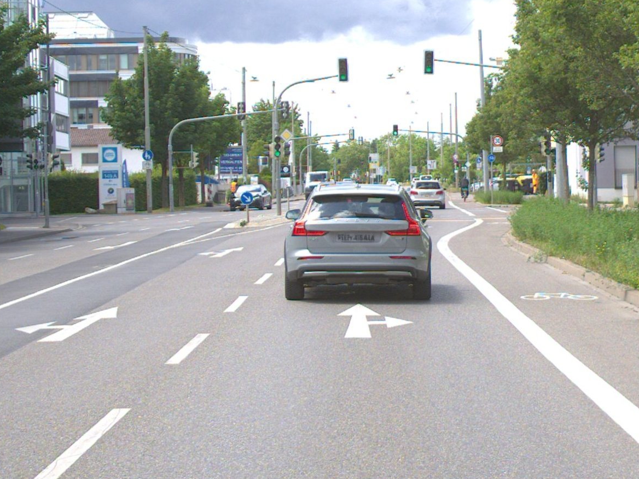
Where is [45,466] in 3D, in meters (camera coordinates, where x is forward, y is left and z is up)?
(9.90, 1.43, -1.18)

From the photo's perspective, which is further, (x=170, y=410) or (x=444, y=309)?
(x=444, y=309)

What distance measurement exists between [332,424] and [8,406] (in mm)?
2412

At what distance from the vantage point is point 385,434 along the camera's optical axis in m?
11.0

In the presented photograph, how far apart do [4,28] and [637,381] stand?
51.1m

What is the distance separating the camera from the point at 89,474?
31.4ft

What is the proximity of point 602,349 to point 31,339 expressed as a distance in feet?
18.0

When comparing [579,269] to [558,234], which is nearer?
[579,269]

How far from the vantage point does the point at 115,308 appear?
21.4 m

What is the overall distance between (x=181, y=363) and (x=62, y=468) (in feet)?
17.4

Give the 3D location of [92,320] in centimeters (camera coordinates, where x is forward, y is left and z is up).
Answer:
(1984, 239, -85)

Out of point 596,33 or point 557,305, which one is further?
point 596,33

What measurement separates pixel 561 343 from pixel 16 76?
48819mm

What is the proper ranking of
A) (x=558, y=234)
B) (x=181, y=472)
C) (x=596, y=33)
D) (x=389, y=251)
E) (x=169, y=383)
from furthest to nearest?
1. (x=558, y=234)
2. (x=596, y=33)
3. (x=389, y=251)
4. (x=169, y=383)
5. (x=181, y=472)

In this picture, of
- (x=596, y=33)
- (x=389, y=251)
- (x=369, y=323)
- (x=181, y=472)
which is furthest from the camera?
(x=596, y=33)

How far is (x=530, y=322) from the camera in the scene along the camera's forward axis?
18959 millimetres

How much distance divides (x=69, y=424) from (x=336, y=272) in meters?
11.0

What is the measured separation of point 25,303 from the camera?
906 inches

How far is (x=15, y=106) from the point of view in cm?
6351

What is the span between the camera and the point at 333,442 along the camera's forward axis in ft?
34.8

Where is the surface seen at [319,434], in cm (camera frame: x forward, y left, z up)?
(1095, 0, -113)

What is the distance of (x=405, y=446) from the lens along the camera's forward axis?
1057 cm

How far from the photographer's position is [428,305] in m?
21.3
